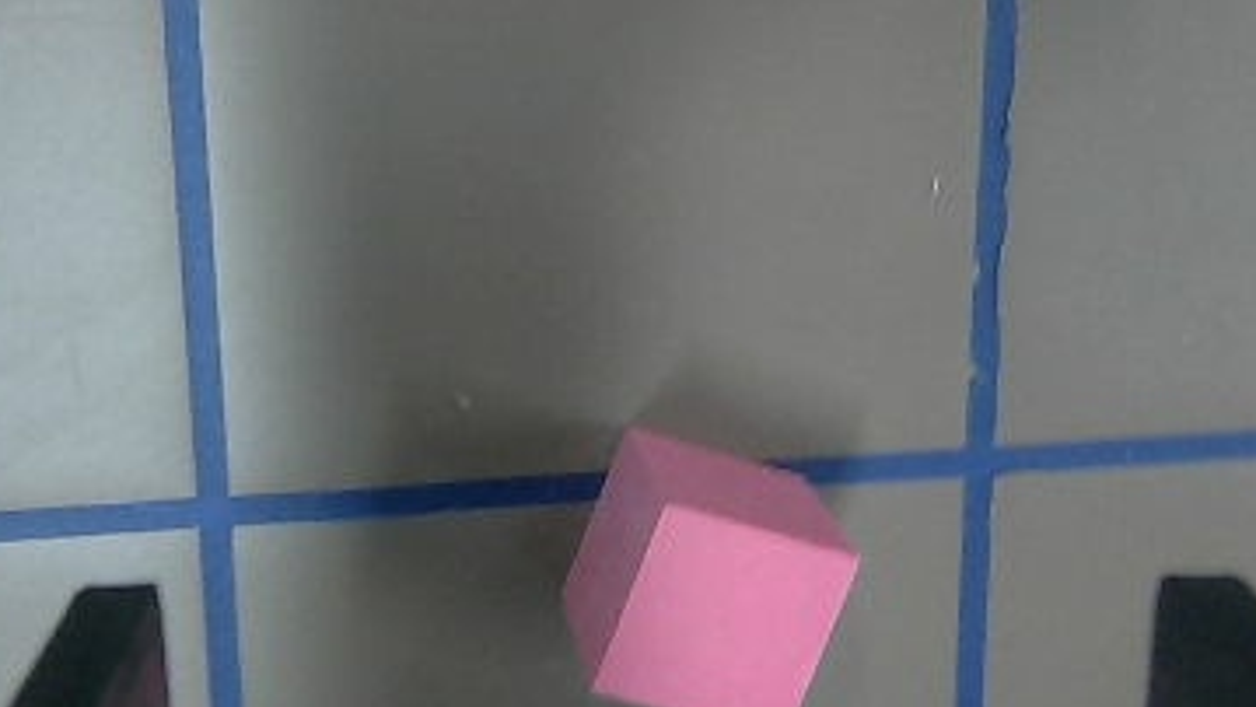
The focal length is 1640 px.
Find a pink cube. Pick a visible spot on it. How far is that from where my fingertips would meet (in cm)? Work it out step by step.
Where the fingertips would meet: pixel (656, 608), depth ≈ 15.9 cm
Pink cube: pixel (715, 568), depth ≈ 44.2 cm
Forward = object depth − fingertip depth = 44.2 − 15.9 = 28.3 cm
Right of the fingertips ≈ 3.6 cm
Down from the fingertips ≈ 5.8 cm
Total distance = √(forward² + right² + down²) = √(28.3² + 3.6² + 5.8²) = 29.1 cm
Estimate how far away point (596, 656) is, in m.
0.453
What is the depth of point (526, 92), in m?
0.468
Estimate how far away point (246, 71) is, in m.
0.457
